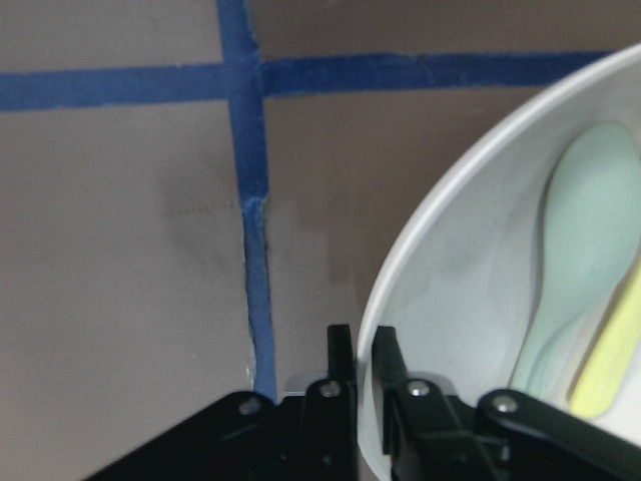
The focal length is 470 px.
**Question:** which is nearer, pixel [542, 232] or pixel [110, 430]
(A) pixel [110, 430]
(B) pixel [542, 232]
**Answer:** B

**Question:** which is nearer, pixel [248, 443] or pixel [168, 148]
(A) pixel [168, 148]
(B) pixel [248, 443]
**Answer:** B

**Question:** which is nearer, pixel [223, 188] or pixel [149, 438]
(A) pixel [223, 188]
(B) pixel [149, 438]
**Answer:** A

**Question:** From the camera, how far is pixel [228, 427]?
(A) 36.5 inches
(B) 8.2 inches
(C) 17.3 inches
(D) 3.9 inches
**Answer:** D

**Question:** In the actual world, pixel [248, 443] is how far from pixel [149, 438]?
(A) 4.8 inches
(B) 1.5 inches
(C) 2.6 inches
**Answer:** A

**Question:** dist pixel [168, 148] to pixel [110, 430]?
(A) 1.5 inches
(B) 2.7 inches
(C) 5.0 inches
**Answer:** C

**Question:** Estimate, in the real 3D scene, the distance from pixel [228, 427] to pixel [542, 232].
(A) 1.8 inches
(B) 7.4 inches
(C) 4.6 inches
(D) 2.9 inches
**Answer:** C

